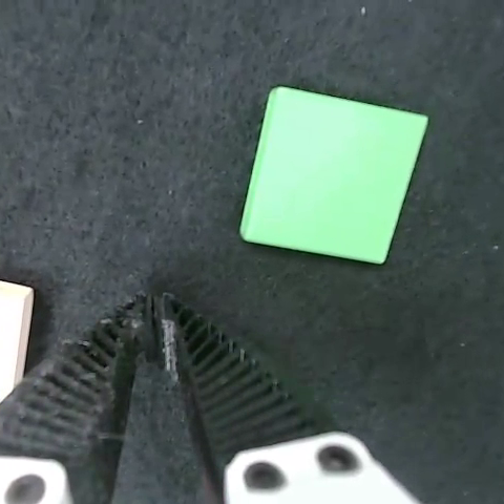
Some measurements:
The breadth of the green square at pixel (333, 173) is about 37 mm.
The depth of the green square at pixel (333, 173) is 111 mm.
